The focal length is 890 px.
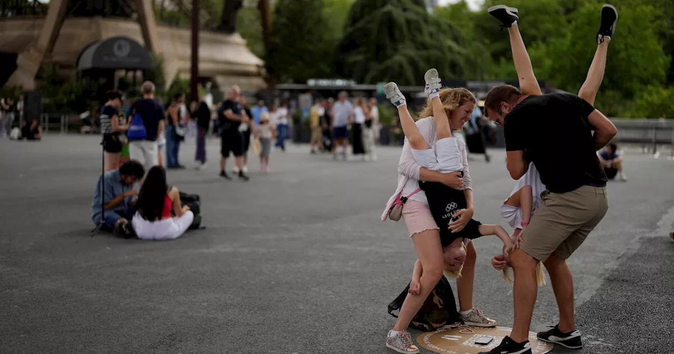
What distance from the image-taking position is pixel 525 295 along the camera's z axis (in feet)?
16.5

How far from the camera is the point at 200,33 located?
57375 mm

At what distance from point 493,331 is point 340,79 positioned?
53.1 m

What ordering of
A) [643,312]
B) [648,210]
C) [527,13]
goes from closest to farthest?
[643,312] → [648,210] → [527,13]

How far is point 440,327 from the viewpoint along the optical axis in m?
5.89

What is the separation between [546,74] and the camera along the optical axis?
4691 centimetres

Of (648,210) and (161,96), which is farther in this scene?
(161,96)

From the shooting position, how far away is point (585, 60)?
4175 centimetres

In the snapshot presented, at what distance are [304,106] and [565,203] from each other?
115 ft

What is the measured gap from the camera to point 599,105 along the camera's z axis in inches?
1507

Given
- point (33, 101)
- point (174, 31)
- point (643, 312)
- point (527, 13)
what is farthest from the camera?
point (527, 13)

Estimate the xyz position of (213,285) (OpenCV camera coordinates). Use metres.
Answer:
(-1.02, 0.89, 7.31)

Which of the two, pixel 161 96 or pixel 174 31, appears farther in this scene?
pixel 174 31

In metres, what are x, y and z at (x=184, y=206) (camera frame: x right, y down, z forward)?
(-1.77, 0.35, 10.30)

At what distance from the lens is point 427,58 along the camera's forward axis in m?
54.2

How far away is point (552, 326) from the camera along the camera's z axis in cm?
566

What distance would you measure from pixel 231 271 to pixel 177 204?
2.33m

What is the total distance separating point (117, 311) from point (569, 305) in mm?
3097

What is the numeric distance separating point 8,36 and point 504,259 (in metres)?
47.9

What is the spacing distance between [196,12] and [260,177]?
384 inches

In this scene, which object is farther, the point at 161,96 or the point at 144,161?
the point at 161,96

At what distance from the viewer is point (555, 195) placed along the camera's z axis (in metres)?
5.05

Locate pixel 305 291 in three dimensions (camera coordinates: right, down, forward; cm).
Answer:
(-25, 91, 710)
